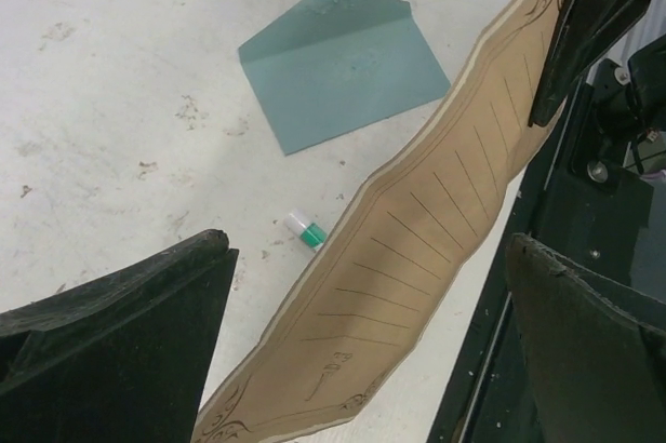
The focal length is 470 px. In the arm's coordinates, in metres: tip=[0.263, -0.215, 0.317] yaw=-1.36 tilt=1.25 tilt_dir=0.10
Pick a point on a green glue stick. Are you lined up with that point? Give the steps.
Green glue stick: at (300, 224)
Spot straight below the gripper: (350, 255)
Gap right in the image ≈ 0.013 m (as if seen from straight overhead; perspective puts the point's pixel left of the landing spot)
Gap up in the image ≈ 0.086 m
Image right, in the arm's axes = (cos(yaw), sin(yaw)) = (cos(-1.36), sin(-1.36)) = (0.209, -0.978)
Image up, in the arm's axes = (-sin(yaw), cos(yaw)) = (0.978, 0.209)
Move = gap right · image right + gap up · image up = 0.013 · (0.209, -0.978) + 0.086 · (0.978, 0.209) = (0.087, 0.005) m
Goal = tip + move = (0.263, -0.215) + (0.087, 0.005) = (0.350, -0.210) m
Length of the move = √(0.087² + 0.005²) = 0.087 m
Lined up (within 0.02 m)? 0.087 ≥ 0.02, so no
